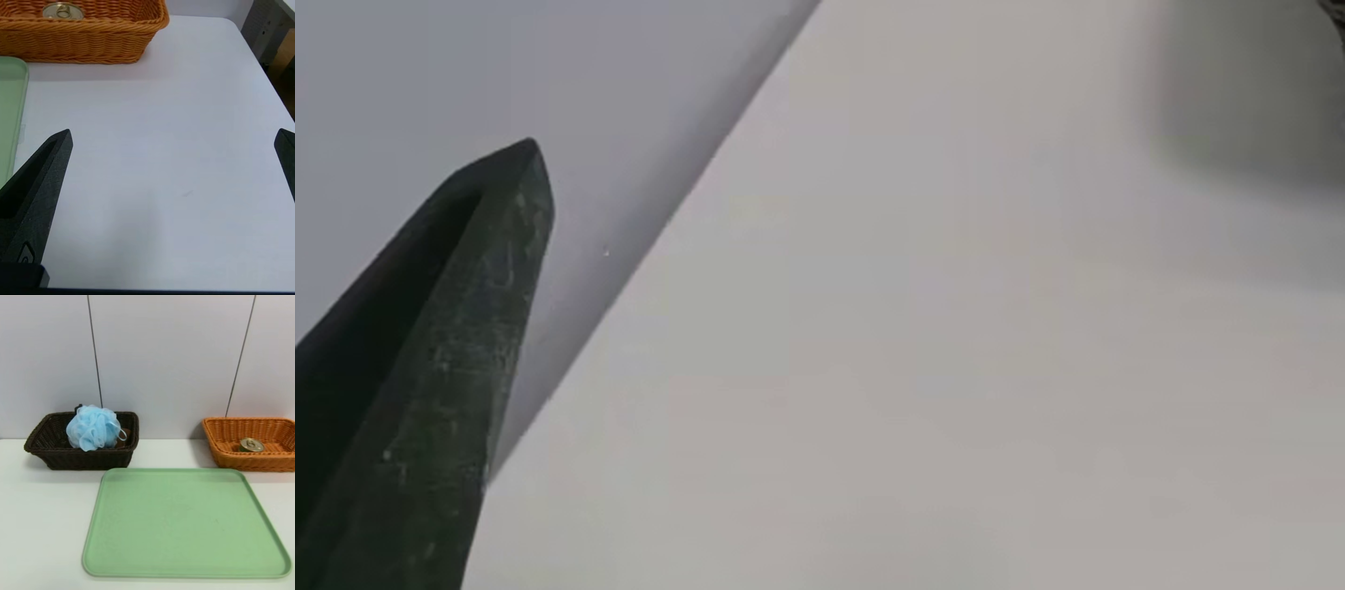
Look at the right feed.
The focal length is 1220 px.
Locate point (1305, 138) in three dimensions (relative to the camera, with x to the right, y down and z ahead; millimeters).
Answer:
(185, -60, 445)

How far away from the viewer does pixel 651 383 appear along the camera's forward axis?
409mm

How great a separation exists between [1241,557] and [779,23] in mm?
340

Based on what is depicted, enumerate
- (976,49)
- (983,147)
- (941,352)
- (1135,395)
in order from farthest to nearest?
(976,49), (983,147), (941,352), (1135,395)

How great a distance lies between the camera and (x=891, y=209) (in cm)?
45.7

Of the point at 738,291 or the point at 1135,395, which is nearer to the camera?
the point at 1135,395

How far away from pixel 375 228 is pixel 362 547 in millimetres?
285

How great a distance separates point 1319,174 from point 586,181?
266 mm

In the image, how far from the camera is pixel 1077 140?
1.541ft

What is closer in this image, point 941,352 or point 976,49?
point 941,352

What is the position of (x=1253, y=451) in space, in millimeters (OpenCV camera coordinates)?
(126, 45, 344)

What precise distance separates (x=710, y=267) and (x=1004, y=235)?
0.107m

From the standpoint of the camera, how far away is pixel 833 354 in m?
0.404

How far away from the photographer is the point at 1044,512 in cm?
34.2

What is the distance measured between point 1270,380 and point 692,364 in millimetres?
187

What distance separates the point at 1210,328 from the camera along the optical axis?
0.382 meters

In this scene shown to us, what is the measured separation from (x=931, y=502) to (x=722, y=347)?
101 mm

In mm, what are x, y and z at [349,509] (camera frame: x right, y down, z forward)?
(-29, 13, 79)

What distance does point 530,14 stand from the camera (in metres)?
0.395

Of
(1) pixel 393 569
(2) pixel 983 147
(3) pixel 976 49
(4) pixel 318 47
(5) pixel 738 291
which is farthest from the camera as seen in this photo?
(3) pixel 976 49

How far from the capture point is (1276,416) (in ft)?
1.155

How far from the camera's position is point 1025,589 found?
1.068 ft

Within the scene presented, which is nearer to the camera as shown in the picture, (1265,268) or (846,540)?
(846,540)
